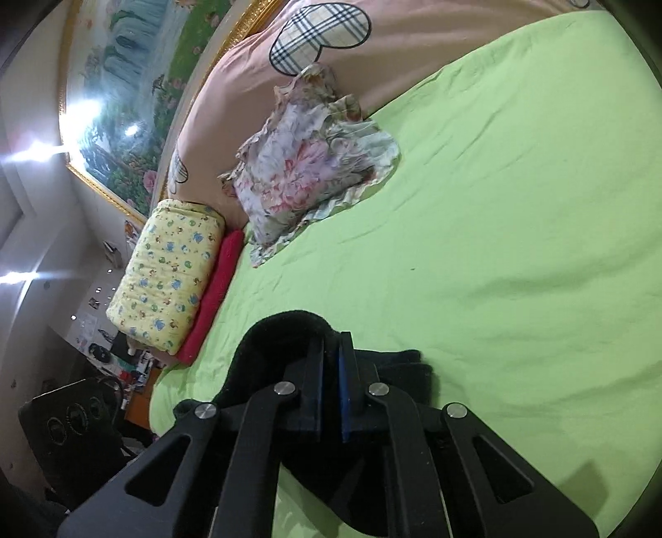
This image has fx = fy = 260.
### quick q: the point at (267, 238) under 30 cm from the cam? Write 1 for yes and 0 for no.
0

### If you measured from the camera, would the point at (170, 154) or the point at (447, 282) be closer?
point at (447, 282)

### What depth does the camera see the point at (458, 179) at? In centimeters, please. Round it. Just the number.
24

### How far into the scene is the point at (430, 282), counting from the camera? In centimeters, please. Round it. Just the number.
22

### Compute the depth of the point at (334, 102) in camera coordinates. In centimeters, please. Round it. Just the number.
39

### Distance of the point at (143, 234) from the lens? In centimeters, please. Round it. Just the number.
77

### Work out how far the point at (458, 179) is from the point at (430, 282). In centimeters, please. Round it. Just the number.
13

